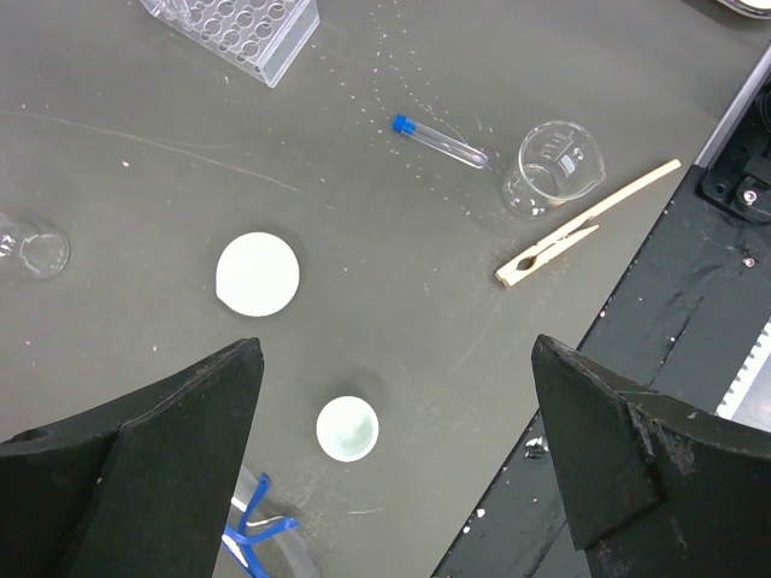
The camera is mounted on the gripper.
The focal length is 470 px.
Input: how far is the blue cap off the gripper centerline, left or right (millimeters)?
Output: That's 6 mm right.
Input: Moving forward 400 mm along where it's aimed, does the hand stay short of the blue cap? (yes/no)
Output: No.
